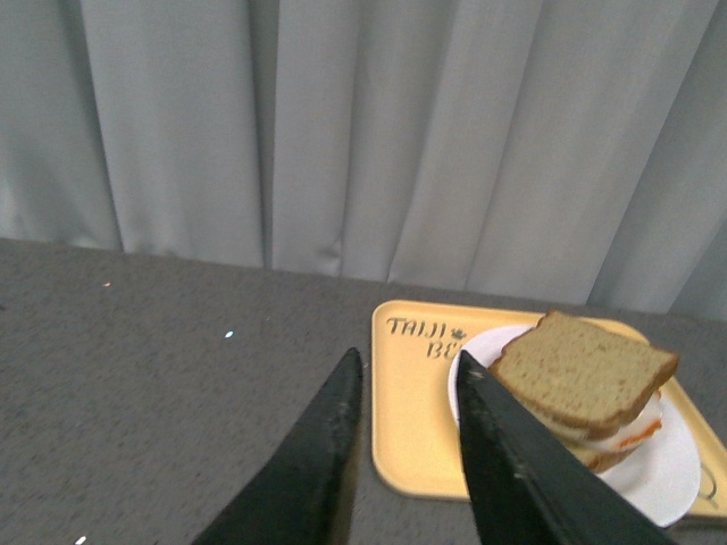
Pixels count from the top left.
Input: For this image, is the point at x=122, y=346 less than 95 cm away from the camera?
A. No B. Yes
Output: B. Yes
